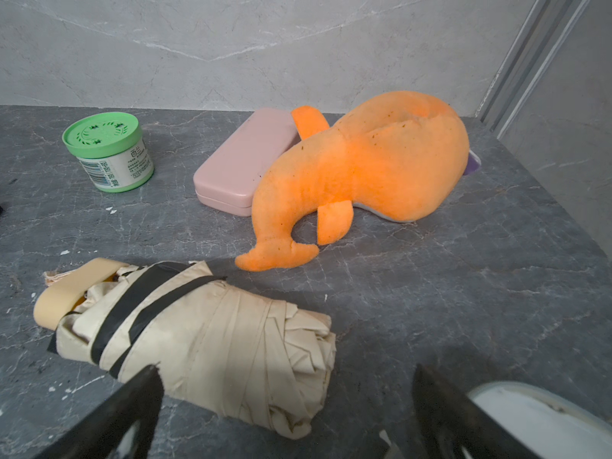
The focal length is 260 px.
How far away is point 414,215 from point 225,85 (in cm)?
32.6

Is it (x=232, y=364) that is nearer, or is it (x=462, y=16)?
(x=232, y=364)

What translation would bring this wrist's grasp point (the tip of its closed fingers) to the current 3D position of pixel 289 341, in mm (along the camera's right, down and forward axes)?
(-4, 3, 37)

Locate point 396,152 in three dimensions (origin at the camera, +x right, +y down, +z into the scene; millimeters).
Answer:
(67, -54, 198)

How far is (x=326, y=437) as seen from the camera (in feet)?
0.48

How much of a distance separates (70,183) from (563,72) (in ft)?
2.01

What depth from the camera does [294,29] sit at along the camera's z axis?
338 millimetres

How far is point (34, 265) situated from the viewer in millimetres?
200

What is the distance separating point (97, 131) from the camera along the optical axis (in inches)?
9.19

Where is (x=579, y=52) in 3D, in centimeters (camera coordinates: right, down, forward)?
(33.9, -20.4, 34.1)

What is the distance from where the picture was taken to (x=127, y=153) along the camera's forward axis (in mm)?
240

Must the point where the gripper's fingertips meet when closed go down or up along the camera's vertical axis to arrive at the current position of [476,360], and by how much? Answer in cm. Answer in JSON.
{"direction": "down", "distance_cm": 3.2}

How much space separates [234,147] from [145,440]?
0.24m

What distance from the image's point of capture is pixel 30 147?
0.995 ft

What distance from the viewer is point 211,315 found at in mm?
135

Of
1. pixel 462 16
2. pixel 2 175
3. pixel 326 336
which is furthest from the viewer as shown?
pixel 462 16

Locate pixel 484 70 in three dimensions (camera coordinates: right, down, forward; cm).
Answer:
(25.5, -21.2, 38.5)

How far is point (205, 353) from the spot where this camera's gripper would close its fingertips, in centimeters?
5.2

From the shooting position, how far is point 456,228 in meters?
0.26

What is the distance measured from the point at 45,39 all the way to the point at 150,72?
139mm

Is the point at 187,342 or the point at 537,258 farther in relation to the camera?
the point at 537,258

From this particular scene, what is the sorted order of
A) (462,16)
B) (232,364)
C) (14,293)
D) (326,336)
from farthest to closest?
(462,16)
(14,293)
(326,336)
(232,364)

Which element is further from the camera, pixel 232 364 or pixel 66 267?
pixel 66 267

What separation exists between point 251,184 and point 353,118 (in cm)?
10.2

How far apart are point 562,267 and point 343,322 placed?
0.666 ft

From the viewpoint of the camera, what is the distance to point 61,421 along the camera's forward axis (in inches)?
5.49

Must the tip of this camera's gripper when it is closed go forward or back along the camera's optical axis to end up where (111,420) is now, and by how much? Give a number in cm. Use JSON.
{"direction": "back", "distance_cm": 2.9}
